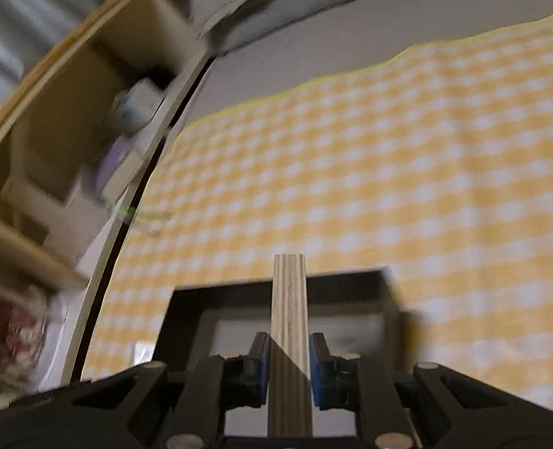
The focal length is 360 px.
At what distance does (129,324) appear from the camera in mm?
431

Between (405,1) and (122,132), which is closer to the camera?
(405,1)

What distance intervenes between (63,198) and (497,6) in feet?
2.675

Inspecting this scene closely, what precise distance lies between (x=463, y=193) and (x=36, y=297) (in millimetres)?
636

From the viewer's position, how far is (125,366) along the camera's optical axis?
391mm

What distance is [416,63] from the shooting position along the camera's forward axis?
0.423 m

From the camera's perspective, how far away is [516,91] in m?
0.316

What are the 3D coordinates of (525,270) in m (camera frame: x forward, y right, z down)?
(0.226, 0.192, 0.032)

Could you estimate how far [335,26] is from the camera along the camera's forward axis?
2.090 ft

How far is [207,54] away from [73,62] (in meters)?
0.376

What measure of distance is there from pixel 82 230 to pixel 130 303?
213 millimetres

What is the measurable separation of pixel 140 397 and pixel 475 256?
27.1cm

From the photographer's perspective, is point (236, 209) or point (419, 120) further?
point (236, 209)

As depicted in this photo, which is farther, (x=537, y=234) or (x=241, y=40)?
(x=241, y=40)

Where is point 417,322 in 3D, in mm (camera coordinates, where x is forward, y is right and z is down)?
(260, 111, 77)

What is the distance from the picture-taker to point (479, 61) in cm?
37.0

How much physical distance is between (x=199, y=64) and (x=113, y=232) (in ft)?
1.643

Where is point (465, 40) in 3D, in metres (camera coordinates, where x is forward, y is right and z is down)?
(0.407, 0.262, -0.269)

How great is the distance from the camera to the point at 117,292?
1.593ft

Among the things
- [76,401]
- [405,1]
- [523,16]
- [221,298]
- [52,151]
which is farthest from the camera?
[52,151]

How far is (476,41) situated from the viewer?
392 mm

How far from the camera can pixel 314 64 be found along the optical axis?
1.893 feet

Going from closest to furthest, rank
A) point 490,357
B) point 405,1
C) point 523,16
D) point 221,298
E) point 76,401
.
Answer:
point 76,401 → point 490,357 → point 221,298 → point 523,16 → point 405,1
